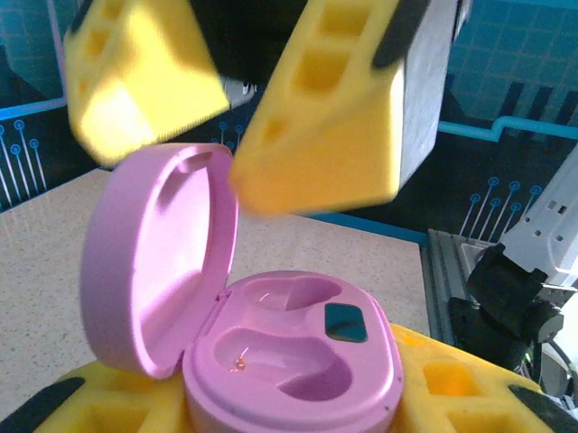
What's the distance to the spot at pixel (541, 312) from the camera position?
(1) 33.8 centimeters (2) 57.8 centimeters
(1)
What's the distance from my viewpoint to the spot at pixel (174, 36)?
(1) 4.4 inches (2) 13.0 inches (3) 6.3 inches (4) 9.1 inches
(1)
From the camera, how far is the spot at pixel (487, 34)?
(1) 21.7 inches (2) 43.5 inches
(1)
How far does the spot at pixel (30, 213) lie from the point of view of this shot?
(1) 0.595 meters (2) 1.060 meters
(1)
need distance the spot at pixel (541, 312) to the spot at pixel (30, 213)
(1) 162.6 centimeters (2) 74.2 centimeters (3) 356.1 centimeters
(2)
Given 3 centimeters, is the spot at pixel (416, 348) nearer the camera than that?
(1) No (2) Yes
(1)
